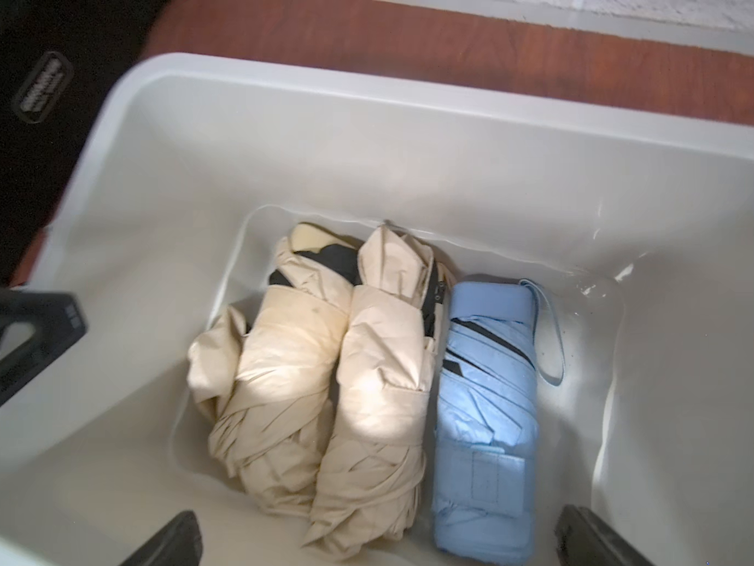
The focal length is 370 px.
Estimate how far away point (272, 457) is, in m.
0.216
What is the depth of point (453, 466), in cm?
21.5
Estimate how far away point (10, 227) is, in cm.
32.5
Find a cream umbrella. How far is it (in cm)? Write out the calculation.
Location: (372, 471)
Edges: (340, 388), (427, 405)
Apparent span = √((427 − 340)² + (405 − 388)²) = 89 px
Real span ≈ 5.3 cm
Depth = focal length × real span ÷ apparent span = 370 × 5.3 ÷ 89 = 22.0 cm
